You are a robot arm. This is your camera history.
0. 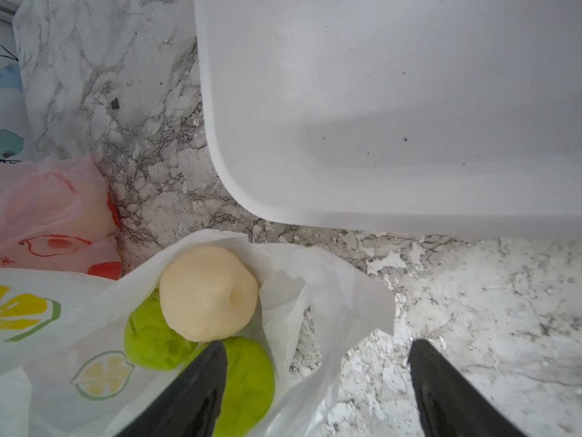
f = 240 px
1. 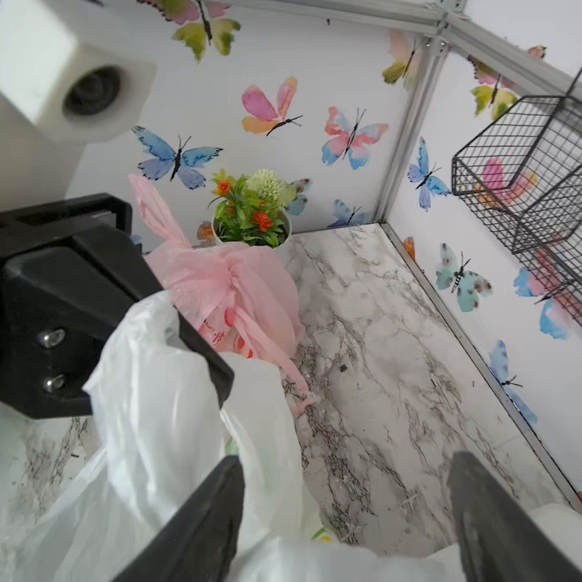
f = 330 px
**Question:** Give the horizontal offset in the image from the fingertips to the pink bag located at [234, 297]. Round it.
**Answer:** Left 0.14 m

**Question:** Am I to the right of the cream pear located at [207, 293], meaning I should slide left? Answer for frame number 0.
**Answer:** Yep

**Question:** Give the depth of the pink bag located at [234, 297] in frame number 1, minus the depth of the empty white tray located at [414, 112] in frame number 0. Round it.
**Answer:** 0.26 m

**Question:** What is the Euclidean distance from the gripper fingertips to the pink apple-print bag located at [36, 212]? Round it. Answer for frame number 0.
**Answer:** 0.33 m

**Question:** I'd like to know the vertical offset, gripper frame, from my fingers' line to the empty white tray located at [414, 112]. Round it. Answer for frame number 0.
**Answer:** Up 0.07 m

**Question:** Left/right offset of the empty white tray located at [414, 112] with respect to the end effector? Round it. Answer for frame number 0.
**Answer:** Right 0.06 m

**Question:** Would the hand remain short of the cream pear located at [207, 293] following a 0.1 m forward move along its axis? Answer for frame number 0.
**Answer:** Nope

